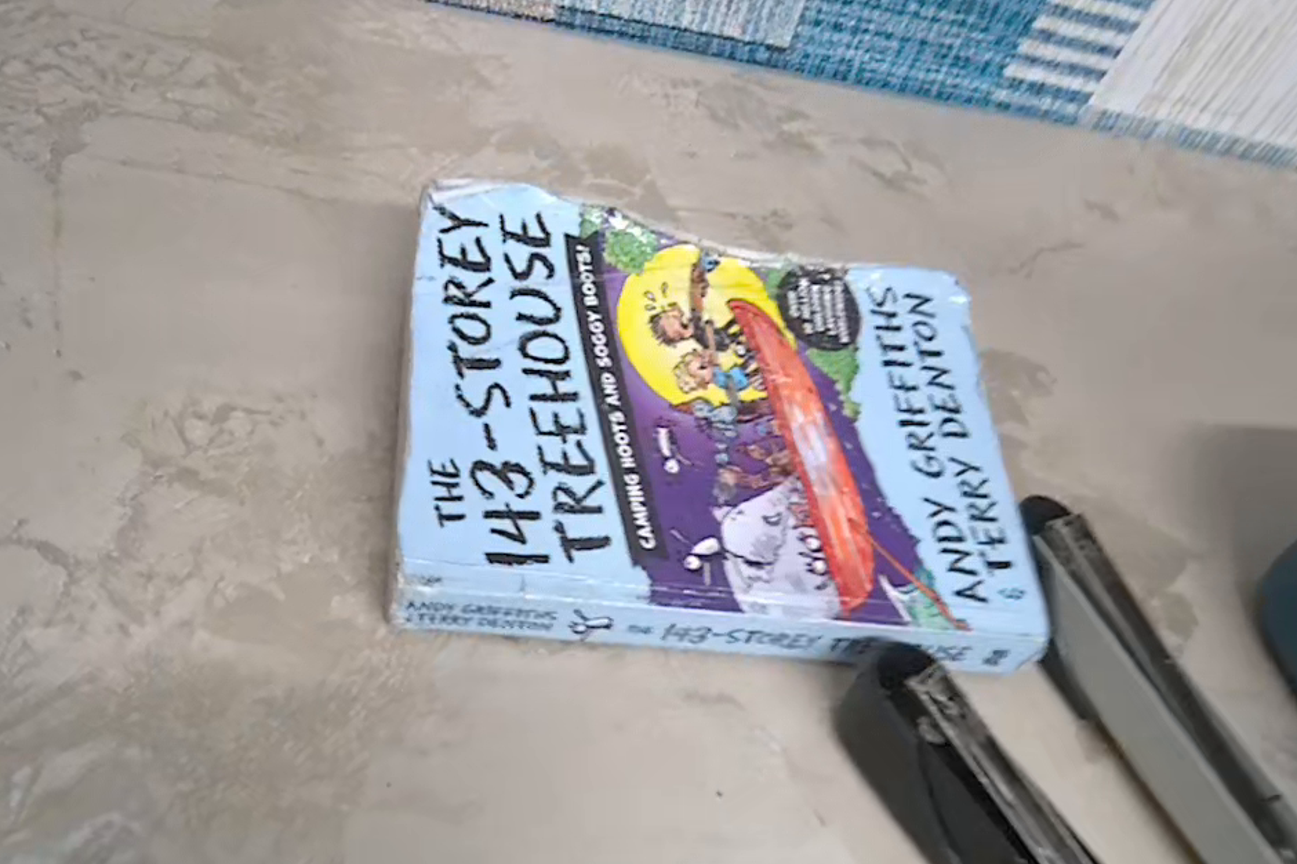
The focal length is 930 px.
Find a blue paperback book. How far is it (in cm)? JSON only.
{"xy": [701, 449], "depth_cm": 27.8}
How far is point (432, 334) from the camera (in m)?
0.267
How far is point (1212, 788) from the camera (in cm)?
26.0
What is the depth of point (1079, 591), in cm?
28.7
